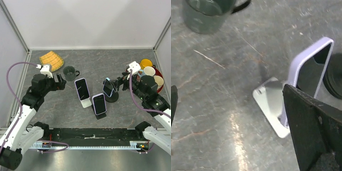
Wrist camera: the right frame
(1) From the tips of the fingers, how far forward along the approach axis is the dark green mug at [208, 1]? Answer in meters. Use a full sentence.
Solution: Projected onto the approach axis, the distance from the fingertips to the dark green mug at [208, 1] comes to 0.257 m.
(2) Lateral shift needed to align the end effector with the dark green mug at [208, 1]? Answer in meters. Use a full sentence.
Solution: The off-center distance of the dark green mug at [208, 1] from the gripper centerline is 0.045 m to the left.
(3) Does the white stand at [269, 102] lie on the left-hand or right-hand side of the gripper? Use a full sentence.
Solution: From the hand's current position, the white stand at [269, 102] is to the right.
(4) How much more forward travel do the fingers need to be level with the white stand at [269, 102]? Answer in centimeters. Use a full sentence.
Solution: For the fingertips to be even with the white stand at [269, 102], the arm must advance 9.6 cm.
